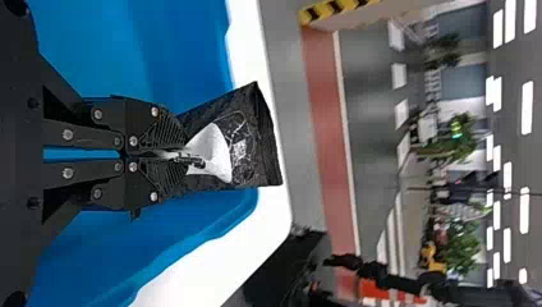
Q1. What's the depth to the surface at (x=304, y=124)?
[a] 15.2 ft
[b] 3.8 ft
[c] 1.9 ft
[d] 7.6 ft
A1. [d] 7.6 ft

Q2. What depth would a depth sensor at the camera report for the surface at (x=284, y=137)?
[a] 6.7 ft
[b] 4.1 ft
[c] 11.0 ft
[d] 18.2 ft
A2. [a] 6.7 ft

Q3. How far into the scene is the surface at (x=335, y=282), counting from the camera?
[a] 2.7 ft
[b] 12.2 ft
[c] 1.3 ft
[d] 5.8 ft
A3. [d] 5.8 ft

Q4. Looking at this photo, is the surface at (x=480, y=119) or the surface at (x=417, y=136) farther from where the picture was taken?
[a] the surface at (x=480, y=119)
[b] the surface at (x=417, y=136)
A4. [a] the surface at (x=480, y=119)

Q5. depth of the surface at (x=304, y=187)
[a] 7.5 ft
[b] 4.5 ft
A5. [a] 7.5 ft

